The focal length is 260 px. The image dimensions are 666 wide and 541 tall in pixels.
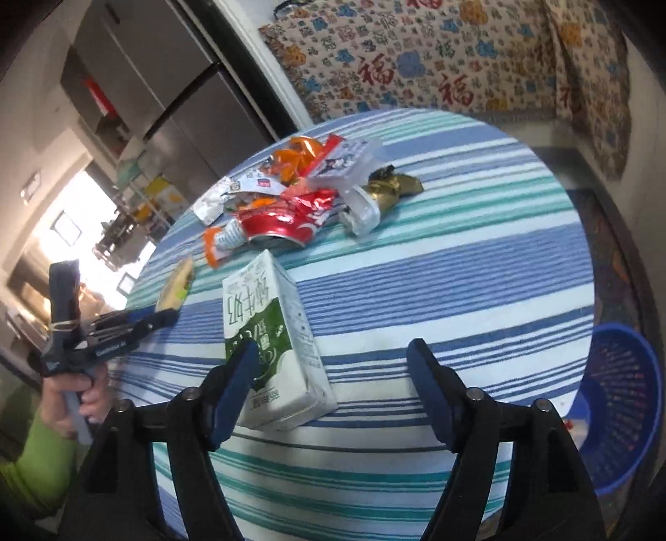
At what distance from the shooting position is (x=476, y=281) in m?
0.142

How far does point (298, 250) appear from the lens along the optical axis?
23.1cm

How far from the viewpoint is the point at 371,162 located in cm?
24.0

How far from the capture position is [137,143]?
129.9cm

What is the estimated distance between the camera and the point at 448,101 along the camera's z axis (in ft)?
2.088

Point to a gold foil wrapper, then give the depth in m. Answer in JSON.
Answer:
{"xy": [391, 189], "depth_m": 0.194}

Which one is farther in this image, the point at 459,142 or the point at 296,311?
the point at 459,142

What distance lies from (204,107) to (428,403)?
120.8 cm

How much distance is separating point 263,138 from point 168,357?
0.949 metres

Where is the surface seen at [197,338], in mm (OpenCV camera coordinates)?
(-130, 62, 223)

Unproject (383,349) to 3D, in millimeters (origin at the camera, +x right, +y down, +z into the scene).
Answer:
(31, 44, 145)

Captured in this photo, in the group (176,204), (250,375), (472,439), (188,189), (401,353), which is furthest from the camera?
(176,204)

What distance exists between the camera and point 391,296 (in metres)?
0.163

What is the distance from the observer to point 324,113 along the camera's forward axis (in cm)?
81.6

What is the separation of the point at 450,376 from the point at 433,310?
67 mm

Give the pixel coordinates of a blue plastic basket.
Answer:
(620,416)

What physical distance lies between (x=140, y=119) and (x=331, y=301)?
1531 millimetres

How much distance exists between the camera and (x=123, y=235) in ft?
9.469

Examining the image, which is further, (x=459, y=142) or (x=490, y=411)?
(x=459, y=142)
